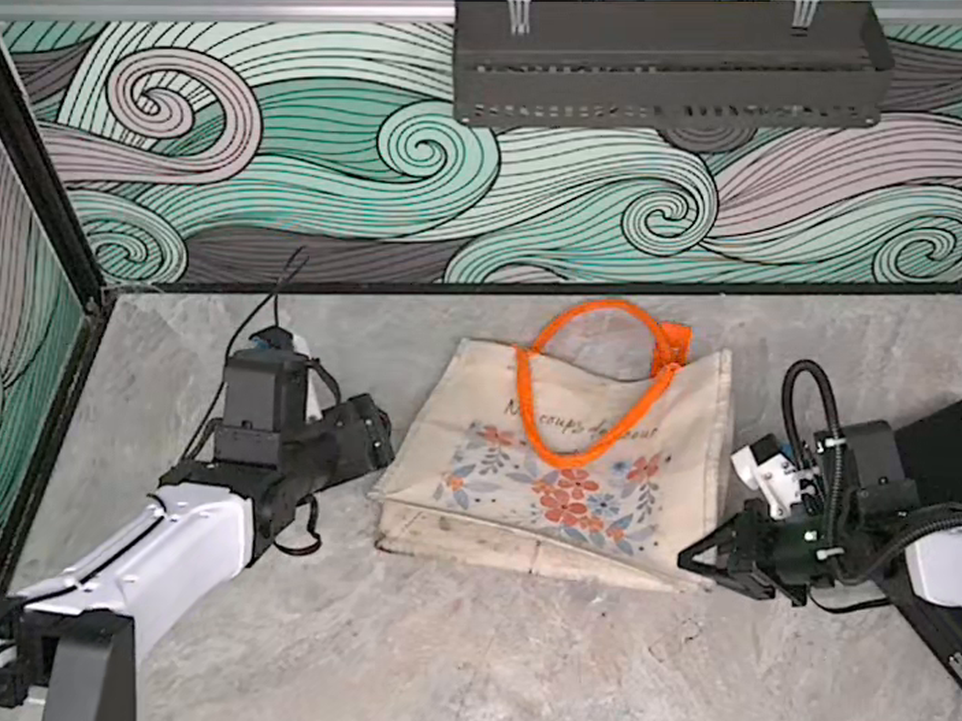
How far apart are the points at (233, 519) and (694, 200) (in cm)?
74.2
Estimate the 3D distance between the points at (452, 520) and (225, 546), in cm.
36.1
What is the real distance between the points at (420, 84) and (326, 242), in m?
0.266
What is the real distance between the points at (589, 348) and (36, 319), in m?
0.648
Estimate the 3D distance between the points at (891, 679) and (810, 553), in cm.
18.9
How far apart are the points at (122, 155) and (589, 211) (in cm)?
54.8
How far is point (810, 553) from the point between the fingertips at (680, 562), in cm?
14.3
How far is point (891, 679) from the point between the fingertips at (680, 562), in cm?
21.8
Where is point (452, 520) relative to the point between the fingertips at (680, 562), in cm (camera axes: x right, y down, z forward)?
-21.7, -3.4, 3.8
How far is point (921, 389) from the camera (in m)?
1.141
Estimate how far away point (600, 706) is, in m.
0.903
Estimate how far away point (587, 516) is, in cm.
98.2
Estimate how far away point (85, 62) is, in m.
1.046
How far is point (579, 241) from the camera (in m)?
1.231
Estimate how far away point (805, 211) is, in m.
1.210
